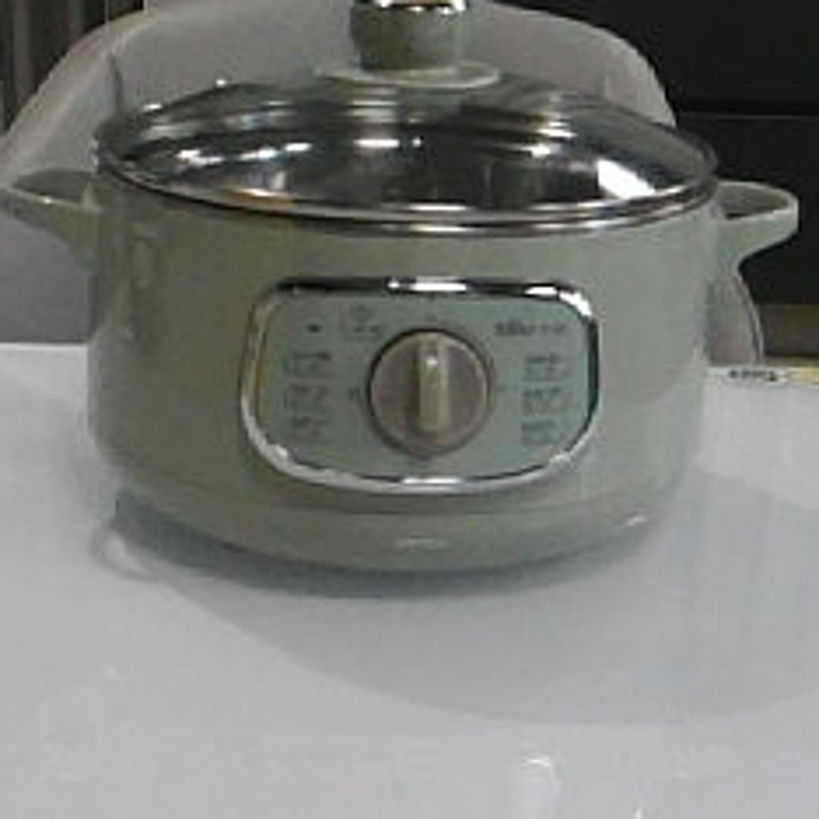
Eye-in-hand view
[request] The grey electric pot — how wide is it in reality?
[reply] Somewhere near 256 mm.
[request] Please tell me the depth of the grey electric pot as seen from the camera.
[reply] About 566 mm.
